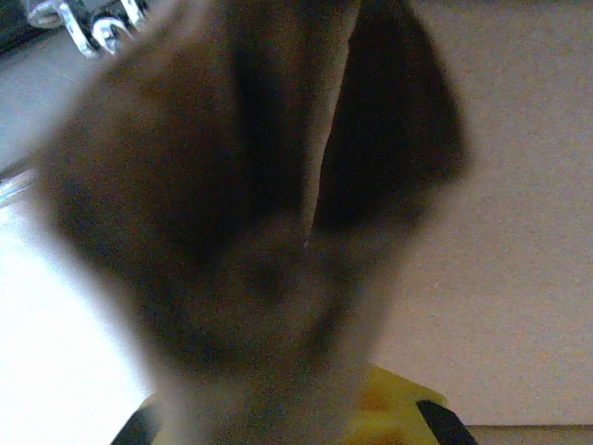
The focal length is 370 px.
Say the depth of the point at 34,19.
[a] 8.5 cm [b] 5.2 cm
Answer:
[a] 8.5 cm
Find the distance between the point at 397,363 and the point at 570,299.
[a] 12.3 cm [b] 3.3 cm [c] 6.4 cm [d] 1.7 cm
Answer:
[c] 6.4 cm
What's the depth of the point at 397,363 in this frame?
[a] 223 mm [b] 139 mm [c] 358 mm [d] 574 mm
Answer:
[b] 139 mm
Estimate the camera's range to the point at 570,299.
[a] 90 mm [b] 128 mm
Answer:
[b] 128 mm
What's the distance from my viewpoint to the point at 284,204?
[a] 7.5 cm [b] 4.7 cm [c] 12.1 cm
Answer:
[c] 12.1 cm
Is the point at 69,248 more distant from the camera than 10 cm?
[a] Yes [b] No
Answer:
[a] Yes
